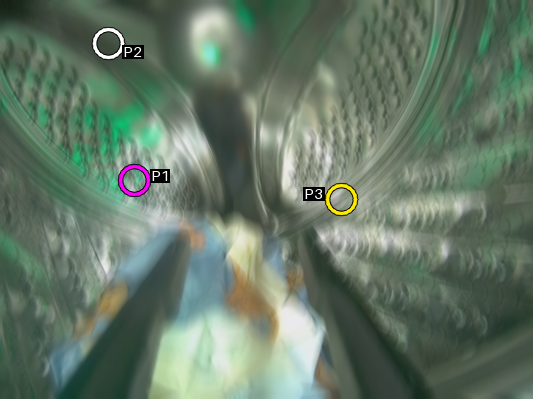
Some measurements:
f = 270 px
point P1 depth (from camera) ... 343 mm
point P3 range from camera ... 367 mm
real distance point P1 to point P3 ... 272 mm
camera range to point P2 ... 255 mm
